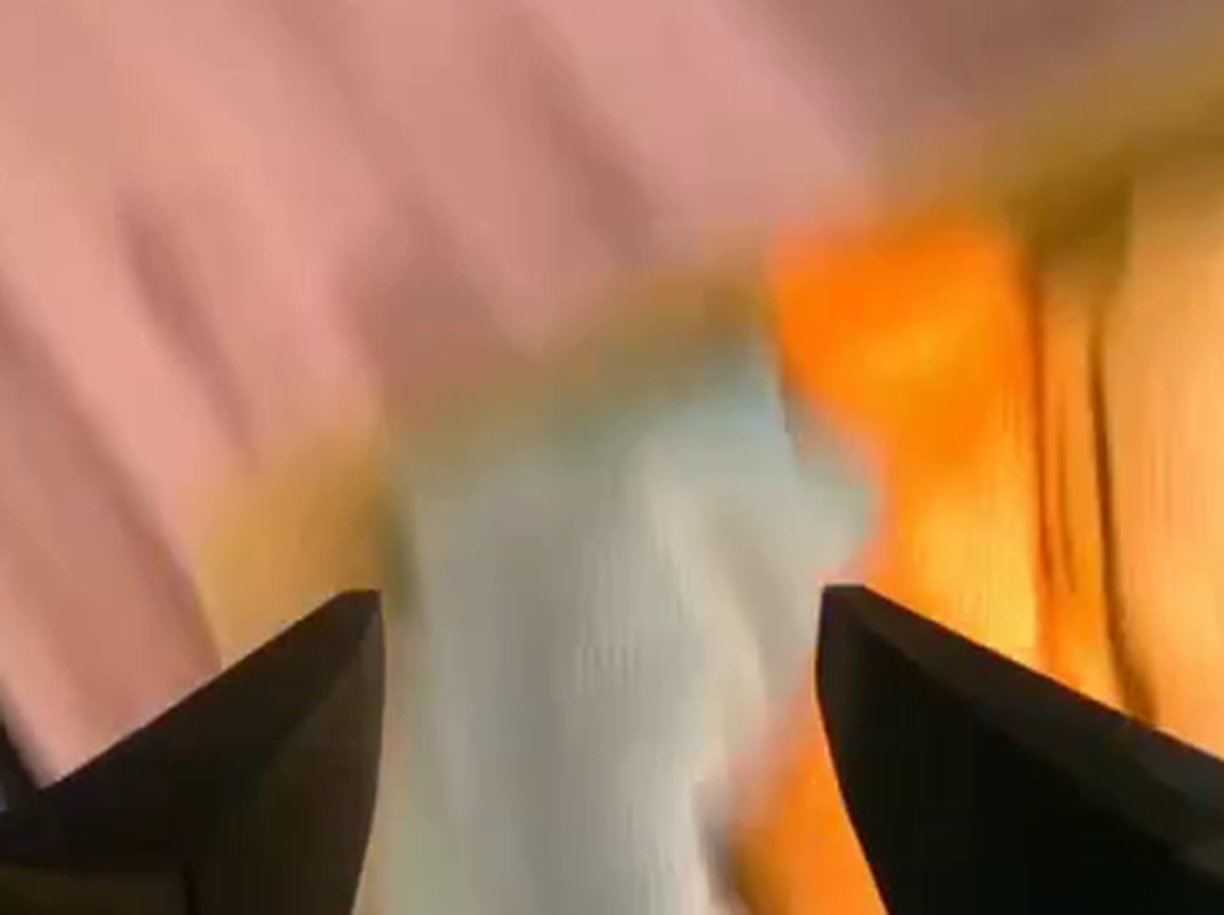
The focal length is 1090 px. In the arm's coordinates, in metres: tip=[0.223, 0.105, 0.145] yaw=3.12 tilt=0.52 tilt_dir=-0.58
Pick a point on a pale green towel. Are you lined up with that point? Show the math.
Pale green towel: at (575, 682)
Spot straight below the gripper: (854, 472)
Gap right in the picture: about -0.067 m
Gap up in the picture: about -0.057 m
Picture right, in the arm's axes = (cos(yaw), sin(yaw)) = (cos(3.12), sin(3.12)) = (-1.000, 0.022)
Picture up, in the arm's axes = (-sin(yaw), cos(yaw)) = (-0.022, -1.000)
Move = gap right * picture right + gap up * picture up = -0.067 * (-1.000, 0.022) + (-0.057) * (-0.022, -1.000) = (0.068, 0.056) m
Goal = tip + move = (0.223, 0.105) + (0.068, 0.056) = (0.291, 0.161) m
Length of the move = sqrt(0.068^2 + 0.056^2) = 0.088 m
Lined up (within 0.02 m)? 0.088 >= 0.02, so no
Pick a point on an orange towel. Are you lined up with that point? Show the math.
Orange towel: at (927, 380)
Spot straight below the gripper: (854, 472)
Gap right in the picture: about 0.016 m
Gap up in the picture: about 0.021 m
Picture right, in the arm's axes = (cos(yaw), sin(yaw)) = (cos(3.12), sin(3.12)) = (-1.000, 0.022)
Picture up, in the arm's axes = (-sin(yaw), cos(yaw)) = (-0.022, -1.000)
Move = gap right * picture right + gap up * picture up = 0.016 * (-1.000, 0.022) + 0.021 * (-0.022, -1.000) = (-0.016, -0.021) m
Goal = tip + move = (0.223, 0.105) + (-0.016, -0.021) = (0.207, 0.084) m
Length of the move = sqrt((-0.016)^2 + (-0.021)^2) = 0.026 m
Lined up (within 0.02 m)? 0.026 >= 0.02, so no
